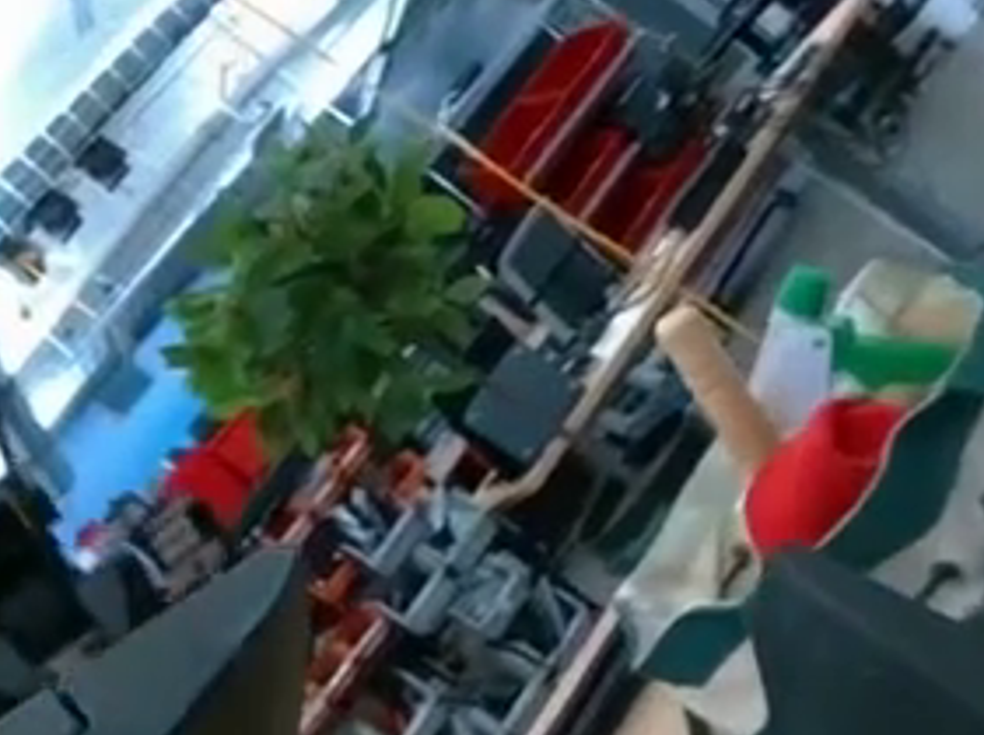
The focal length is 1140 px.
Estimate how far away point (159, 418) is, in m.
4.663
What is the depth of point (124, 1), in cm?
463.6
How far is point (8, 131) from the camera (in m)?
4.425
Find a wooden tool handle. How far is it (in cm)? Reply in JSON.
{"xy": [684, 334], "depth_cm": 40.0}
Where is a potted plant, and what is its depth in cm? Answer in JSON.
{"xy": [327, 323], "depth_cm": 70.1}
